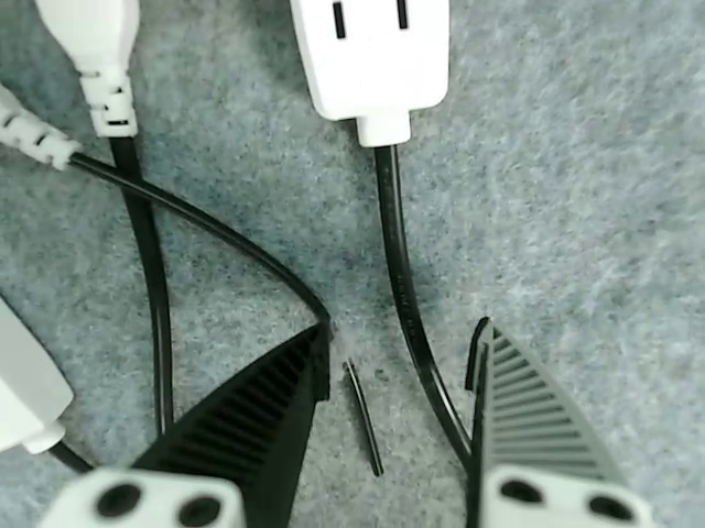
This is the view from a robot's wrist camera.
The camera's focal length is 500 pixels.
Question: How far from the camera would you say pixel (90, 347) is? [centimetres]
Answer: 15.0 cm.

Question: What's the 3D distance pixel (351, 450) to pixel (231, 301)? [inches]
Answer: 2.4 in.

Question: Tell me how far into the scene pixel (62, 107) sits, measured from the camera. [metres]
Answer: 0.126 m.

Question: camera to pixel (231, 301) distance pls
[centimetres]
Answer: 14.1 cm.

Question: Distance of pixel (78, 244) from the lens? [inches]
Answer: 5.5 in.

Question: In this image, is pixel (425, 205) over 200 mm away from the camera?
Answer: No.

